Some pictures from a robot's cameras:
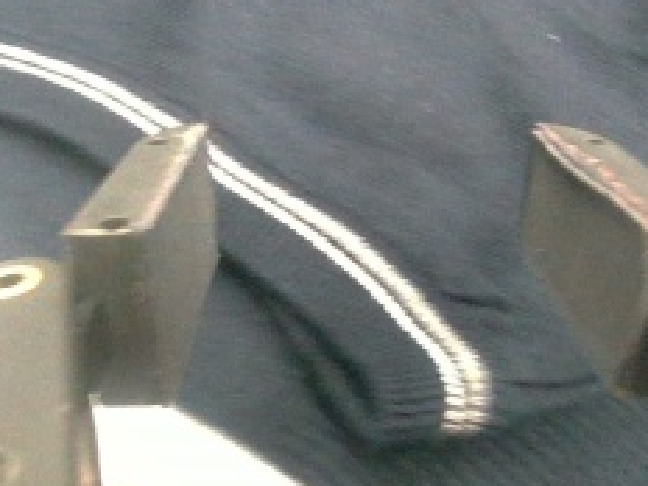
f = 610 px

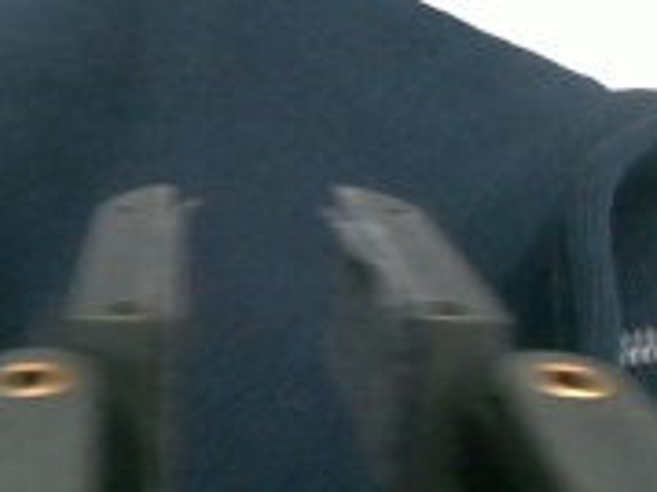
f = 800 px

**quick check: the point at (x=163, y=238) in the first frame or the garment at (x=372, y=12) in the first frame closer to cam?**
the point at (x=163, y=238) in the first frame

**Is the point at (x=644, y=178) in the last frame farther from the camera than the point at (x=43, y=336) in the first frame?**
yes

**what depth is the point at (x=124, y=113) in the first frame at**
around 0.165m

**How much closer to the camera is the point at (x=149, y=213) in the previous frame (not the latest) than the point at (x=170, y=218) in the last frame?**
0.024m

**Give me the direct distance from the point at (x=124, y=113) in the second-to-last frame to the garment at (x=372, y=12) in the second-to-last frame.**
around 0.096m

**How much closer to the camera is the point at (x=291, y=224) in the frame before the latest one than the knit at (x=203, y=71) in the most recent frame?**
0.088m

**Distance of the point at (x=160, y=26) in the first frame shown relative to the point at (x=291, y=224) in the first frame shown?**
around 0.088m

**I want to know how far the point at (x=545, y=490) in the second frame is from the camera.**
around 0.066m

